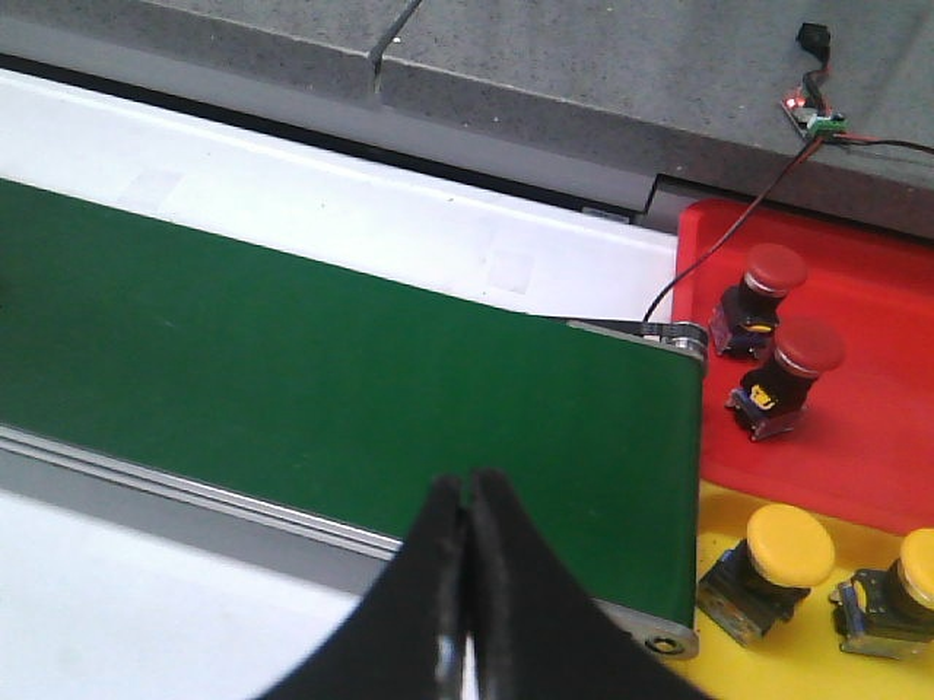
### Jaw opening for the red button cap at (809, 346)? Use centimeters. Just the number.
3.6

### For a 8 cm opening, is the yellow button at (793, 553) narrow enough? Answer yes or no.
yes

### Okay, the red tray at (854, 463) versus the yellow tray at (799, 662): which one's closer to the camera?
yellow tray

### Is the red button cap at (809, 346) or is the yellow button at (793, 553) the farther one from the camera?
red button cap

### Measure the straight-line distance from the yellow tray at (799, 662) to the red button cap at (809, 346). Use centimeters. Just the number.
16.0

